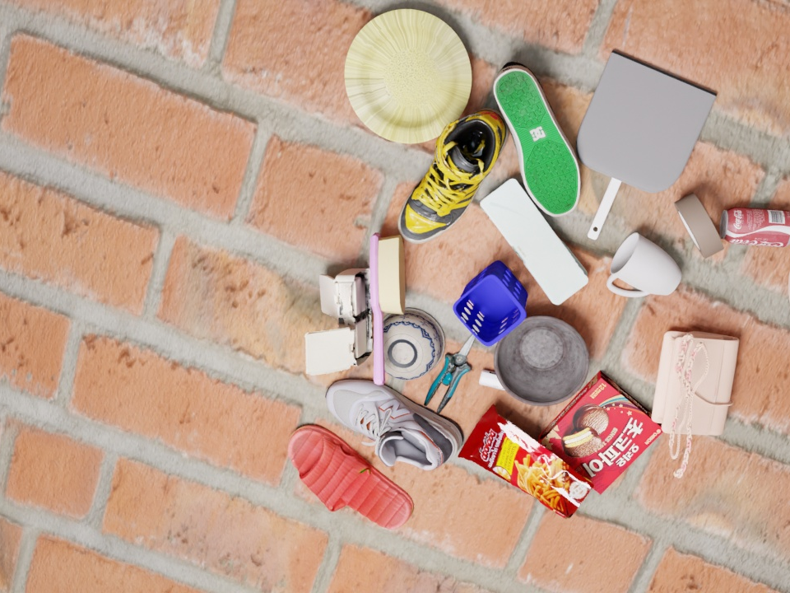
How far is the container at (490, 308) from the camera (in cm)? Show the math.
Edges: (465, 327), (520, 282)
Physical size across the view ≈ 10.7 cm
Apparent size = √((520 - 465)² + (327 - 282)²) = 71 px
Focal length ≈ 760 px
Distance = focal length · physical size / apparent size = 760 · 10.7 / 71 = 114.5 cm
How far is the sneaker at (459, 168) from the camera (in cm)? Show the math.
Edges: (487, 109), (420, 242)
Physical size across the view ≈ 21.6 cm
Apparent size = √((487 - 420)² + (242 - 109)²) = 149 px
Distance = focal length · physical size / apparent size = 760 · 21.6 / 149 = 110.2 cm
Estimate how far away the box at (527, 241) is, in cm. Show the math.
Edges: (494, 189), (573, 295)
Physical size across the view ≈ 19.9 cm
Apparent size = √((573 - 494)² + (295 - 189)²) = 132 px
Distance = focal length · physical size / apparent size = 760 · 19.9 / 132 = 114.6 cm
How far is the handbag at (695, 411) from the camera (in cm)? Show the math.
Edges: (699, 331), (679, 478)
Physical size across the view ≈ 21.7 cm
Apparent size = √((699 - 679)² + (478 - 331)²) = 148 px
Distance = focal length · physical size / apparent size = 760 · 21.7 / 148 = 111.4 cm
